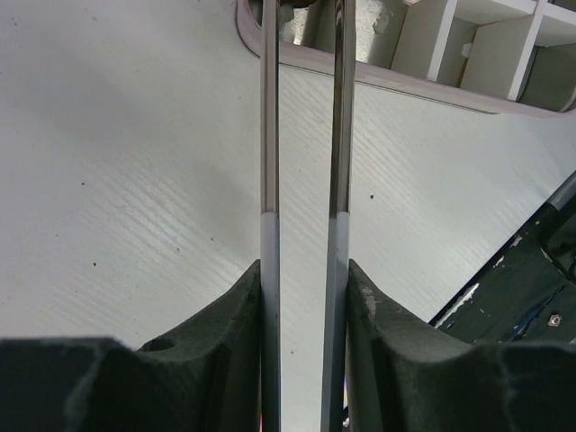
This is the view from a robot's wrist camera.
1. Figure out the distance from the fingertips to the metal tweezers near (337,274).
37 millimeters
